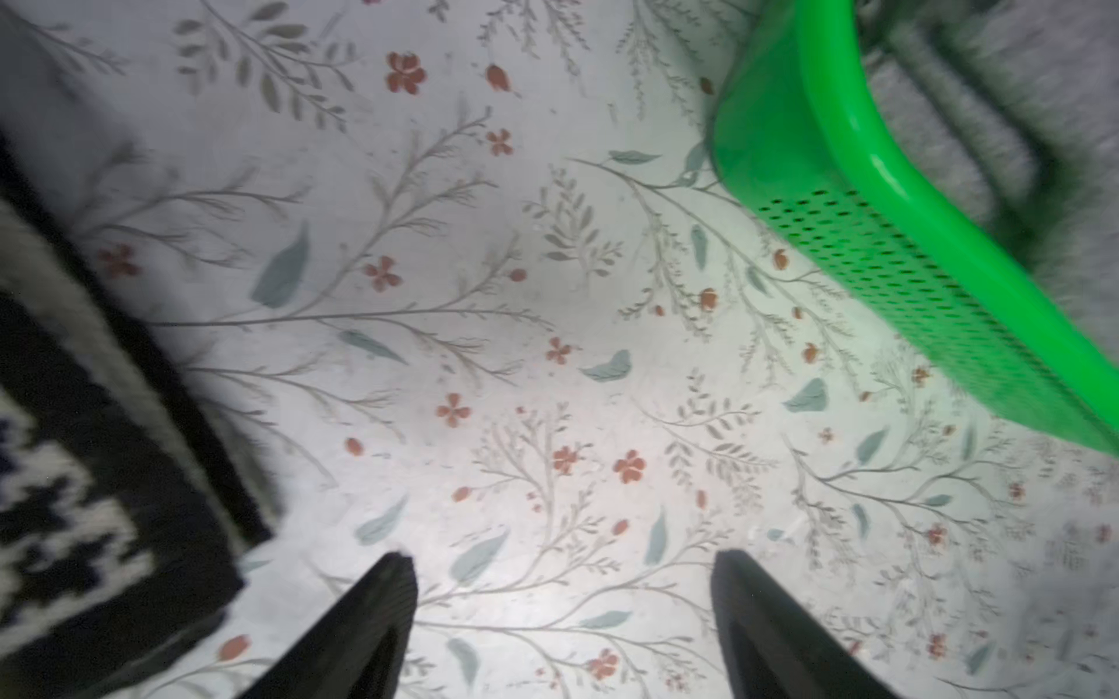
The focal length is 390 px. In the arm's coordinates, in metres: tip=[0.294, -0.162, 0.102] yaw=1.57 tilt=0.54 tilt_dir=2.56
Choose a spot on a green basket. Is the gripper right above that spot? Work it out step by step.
Green basket: pixel (810, 161)
Where the gripper would land: (498, 460)
Error right in the picture ≈ 0.107 m
Error up in the picture ≈ 0.113 m
Picture right, in the arm's axes = (cos(yaw), sin(yaw)) = (cos(1.57), sin(1.57)) = (0.001, 1.000)
Picture up, in the arm's axes = (-sin(yaw), cos(yaw)) = (-1.000, 0.001)
Move = error right × picture right + error up × picture up = 0.107 × (0.001, 1.000) + 0.113 × (-1.000, 0.001) = (-0.113, 0.107) m
New position = tip + move = (0.294, -0.162) + (-0.113, 0.107) = (0.181, -0.055) m
Length of the move = √((-0.113)² + 0.107²) = 0.156 m
Lined up (within 0.02 m)? 0.156 ≥ 0.02, so no
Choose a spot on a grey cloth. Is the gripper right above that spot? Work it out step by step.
Grey cloth: pixel (992, 78)
Where the gripper would land: (498, 460)
Error right in the picture ≈ 0.115 m
Error up in the picture ≈ 0.117 m
Picture right, in the arm's axes = (cos(yaw), sin(yaw)) = (cos(1.57), sin(1.57)) = (0.001, 1.000)
Picture up, in the arm's axes = (-sin(yaw), cos(yaw)) = (-1.000, 0.001)
Move = error right × picture right + error up × picture up = 0.115 × (0.001, 1.000) + 0.117 × (-1.000, 0.001) = (-0.117, 0.115) m
New position = tip + move = (0.294, -0.162) + (-0.117, 0.115) = (0.177, -0.047) m
Length of the move = √((-0.117)² + 0.115²) = 0.164 m
Lined up (within 0.02 m)? 0.164 ≥ 0.02, so no
